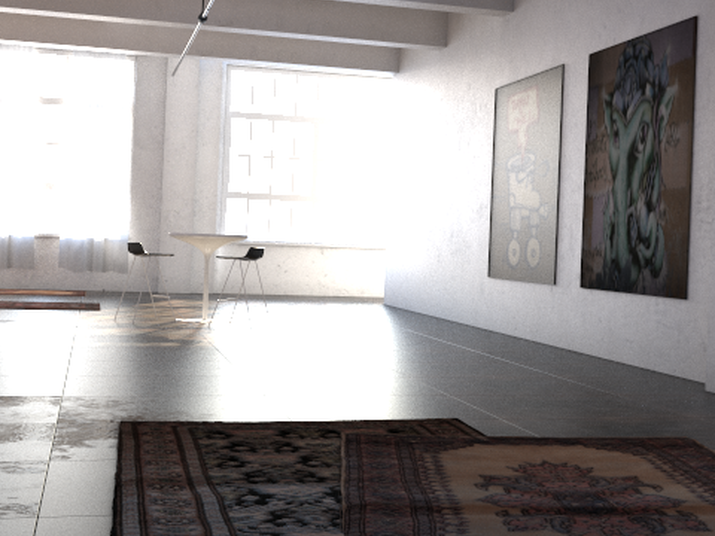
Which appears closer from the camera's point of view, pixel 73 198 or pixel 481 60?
pixel 481 60

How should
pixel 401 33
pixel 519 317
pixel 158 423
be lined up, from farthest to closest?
1. pixel 401 33
2. pixel 519 317
3. pixel 158 423

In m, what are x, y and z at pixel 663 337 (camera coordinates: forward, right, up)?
(9.93, 2.34, -0.54)

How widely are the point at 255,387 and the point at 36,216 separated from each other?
14.1 metres

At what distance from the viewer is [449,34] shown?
55.2 feet

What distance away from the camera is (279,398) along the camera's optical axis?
7.77 metres

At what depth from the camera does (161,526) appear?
13.7ft

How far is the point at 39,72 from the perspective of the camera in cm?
2162

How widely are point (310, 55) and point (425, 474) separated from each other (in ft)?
48.9

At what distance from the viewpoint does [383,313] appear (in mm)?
17486

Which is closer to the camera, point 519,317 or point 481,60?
point 519,317

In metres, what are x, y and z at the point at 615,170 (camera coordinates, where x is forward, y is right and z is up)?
(11.00, 2.18, 0.83)

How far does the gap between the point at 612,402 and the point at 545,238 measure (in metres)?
5.02

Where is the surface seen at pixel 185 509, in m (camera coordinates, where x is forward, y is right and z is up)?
(4.45, -0.55, -0.78)

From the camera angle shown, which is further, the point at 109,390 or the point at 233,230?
the point at 233,230

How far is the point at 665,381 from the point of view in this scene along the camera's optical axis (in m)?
9.22

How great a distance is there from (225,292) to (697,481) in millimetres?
17582

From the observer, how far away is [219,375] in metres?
8.96

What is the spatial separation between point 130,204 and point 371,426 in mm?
15808

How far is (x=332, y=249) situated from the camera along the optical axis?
2259 cm

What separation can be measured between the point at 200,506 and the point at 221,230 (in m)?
18.0

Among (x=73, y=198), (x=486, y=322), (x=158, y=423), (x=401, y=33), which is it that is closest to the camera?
(x=158, y=423)

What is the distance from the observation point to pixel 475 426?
6.71m
